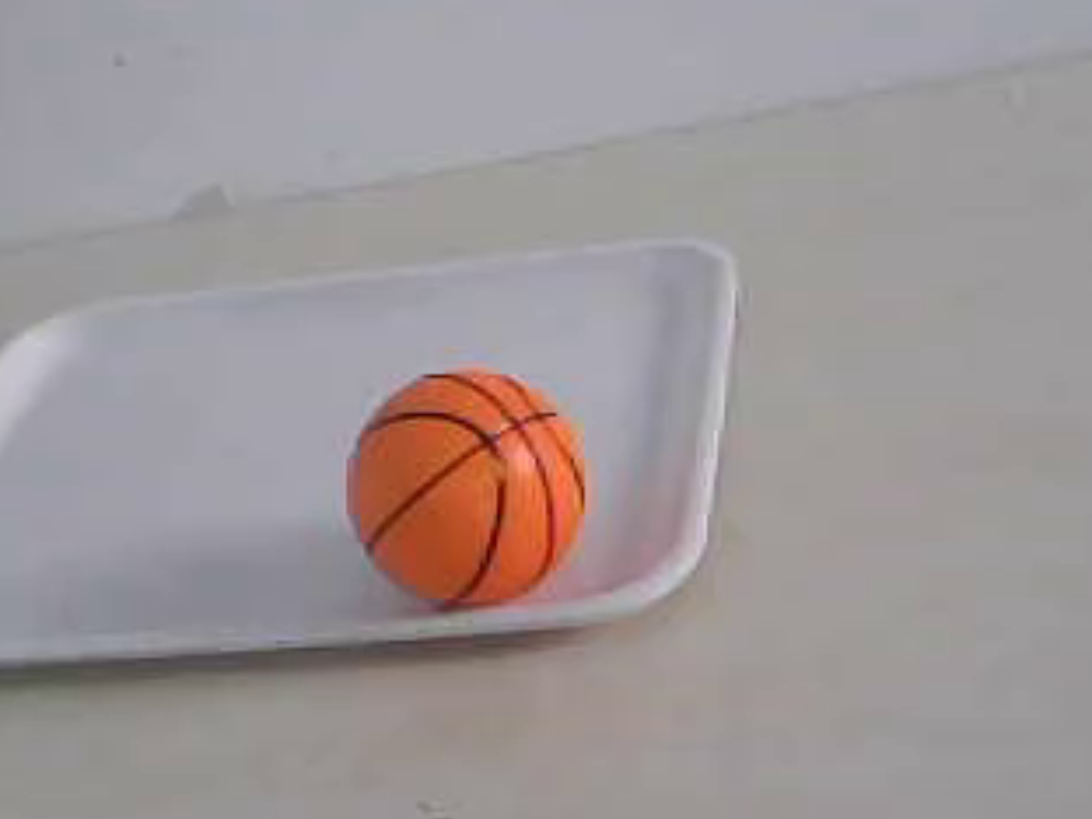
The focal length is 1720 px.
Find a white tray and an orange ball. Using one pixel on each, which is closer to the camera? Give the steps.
White tray: pixel (131, 456), depth ~ 54.9 cm
Orange ball: pixel (467, 488), depth ~ 41.3 cm
Compare the depths: 41.3 < 54.9
Answer: orange ball
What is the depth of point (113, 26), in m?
0.657
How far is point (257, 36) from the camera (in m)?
0.659
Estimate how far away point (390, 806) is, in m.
0.396
